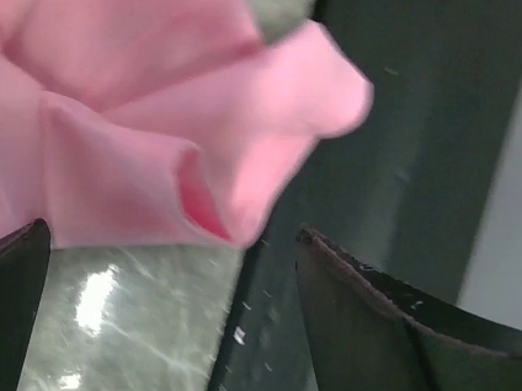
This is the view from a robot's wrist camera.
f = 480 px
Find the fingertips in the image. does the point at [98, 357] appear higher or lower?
lower
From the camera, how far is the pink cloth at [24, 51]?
14.7 centimetres
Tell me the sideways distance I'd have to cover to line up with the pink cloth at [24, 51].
4.5 centimetres to the left
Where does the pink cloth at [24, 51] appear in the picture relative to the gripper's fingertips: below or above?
above
